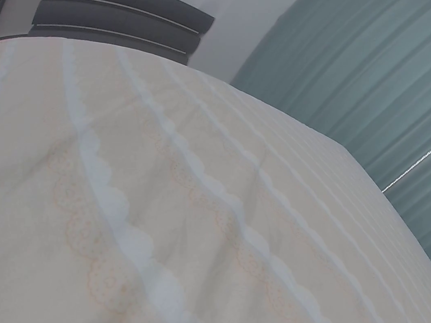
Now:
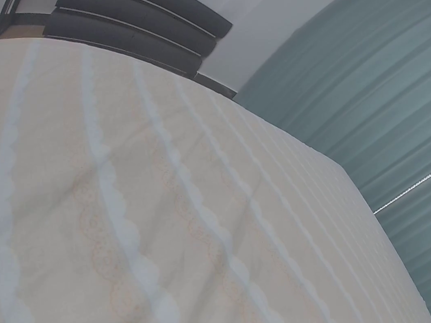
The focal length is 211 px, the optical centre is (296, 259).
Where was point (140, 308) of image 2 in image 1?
[129, 291]
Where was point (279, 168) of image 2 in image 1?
[284, 143]
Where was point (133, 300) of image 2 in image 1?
[120, 281]
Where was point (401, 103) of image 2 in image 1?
[397, 77]
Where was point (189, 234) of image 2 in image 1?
[191, 201]
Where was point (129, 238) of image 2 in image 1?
[115, 207]
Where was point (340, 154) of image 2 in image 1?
[340, 135]
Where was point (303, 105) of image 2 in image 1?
[297, 90]
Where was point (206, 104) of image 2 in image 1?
[198, 83]
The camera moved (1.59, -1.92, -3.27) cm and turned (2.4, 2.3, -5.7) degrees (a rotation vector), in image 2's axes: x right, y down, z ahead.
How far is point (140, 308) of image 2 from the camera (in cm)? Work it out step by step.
In image 1: (129, 291)
Lens distortion: too large to triangulate
Estimated depth ≈ 10.4 cm
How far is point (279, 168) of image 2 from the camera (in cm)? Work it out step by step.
In image 1: (284, 143)
Lens distortion: too large to triangulate
Estimated depth ≈ 37.8 cm
